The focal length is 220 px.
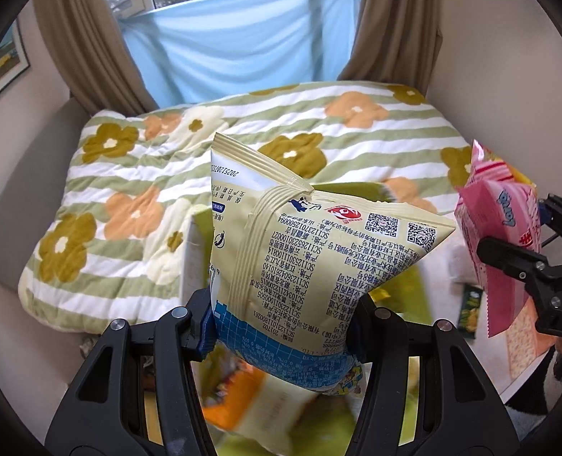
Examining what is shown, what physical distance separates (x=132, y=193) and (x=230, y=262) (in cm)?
81.9

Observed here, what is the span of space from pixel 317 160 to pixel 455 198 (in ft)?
1.62

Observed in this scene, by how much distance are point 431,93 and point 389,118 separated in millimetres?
575

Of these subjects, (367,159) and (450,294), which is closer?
(450,294)

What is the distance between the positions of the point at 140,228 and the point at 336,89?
3.302 feet

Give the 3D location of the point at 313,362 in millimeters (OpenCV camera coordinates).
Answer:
(12, 50, 71)

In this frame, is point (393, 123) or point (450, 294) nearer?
point (450, 294)

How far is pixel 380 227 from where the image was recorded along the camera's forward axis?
63 millimetres

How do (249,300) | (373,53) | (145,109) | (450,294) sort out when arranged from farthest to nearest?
(145,109), (373,53), (450,294), (249,300)

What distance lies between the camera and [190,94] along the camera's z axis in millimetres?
1113

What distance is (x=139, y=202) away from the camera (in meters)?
0.67

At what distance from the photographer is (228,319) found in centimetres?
7.8

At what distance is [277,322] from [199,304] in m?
0.04

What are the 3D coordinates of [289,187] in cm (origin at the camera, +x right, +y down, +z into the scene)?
(0.3, -1.5, 8.2)

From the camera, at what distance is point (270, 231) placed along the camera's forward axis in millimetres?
68

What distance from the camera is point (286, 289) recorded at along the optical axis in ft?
0.22

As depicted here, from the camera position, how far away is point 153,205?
666mm

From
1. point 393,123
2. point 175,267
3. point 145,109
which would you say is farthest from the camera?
point 145,109

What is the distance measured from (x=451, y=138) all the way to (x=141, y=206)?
1.26 metres

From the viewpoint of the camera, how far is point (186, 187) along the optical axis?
2.269 ft

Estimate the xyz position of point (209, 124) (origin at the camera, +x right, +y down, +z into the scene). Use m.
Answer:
(-0.301, -0.428, 0.815)

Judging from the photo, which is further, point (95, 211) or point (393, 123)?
point (393, 123)

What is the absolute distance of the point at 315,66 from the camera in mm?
1083
